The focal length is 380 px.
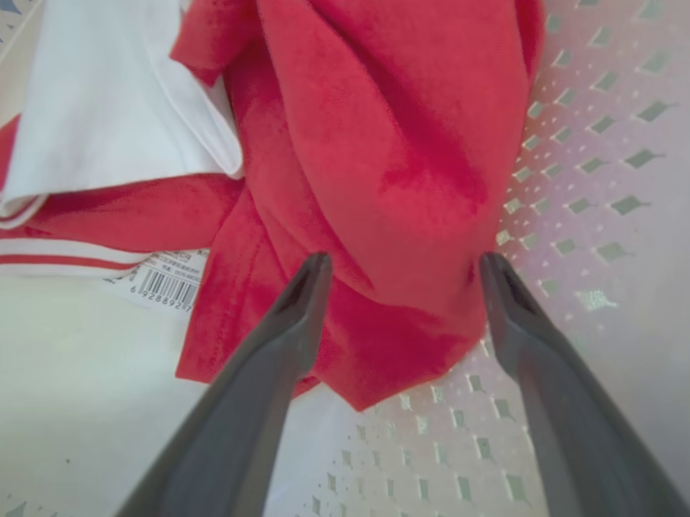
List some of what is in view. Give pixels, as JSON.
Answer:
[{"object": "clothing", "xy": [394, 133]}, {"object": "basket", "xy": [669, 210]}]

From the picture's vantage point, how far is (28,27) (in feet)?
0.453

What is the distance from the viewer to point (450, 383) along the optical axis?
5.22 inches

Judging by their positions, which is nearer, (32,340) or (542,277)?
(542,277)

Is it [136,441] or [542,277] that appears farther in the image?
[136,441]

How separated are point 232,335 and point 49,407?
0.089m

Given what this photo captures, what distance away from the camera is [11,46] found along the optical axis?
13.7 centimetres

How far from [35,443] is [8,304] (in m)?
0.057

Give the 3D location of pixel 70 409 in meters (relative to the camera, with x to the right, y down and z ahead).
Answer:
(-0.115, 0.063, 0.168)

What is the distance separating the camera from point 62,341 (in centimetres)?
16.7

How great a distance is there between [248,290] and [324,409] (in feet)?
0.243

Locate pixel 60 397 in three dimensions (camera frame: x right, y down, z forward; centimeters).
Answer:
(-11.9, 5.8, 16.8)

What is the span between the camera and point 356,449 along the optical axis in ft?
0.536

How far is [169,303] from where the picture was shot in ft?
0.554

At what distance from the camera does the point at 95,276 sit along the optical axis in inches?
6.39

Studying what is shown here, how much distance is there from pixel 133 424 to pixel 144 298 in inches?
2.21

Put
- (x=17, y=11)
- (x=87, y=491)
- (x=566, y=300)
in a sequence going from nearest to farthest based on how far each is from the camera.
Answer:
(x=566, y=300), (x=17, y=11), (x=87, y=491)

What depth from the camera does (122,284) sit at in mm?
167
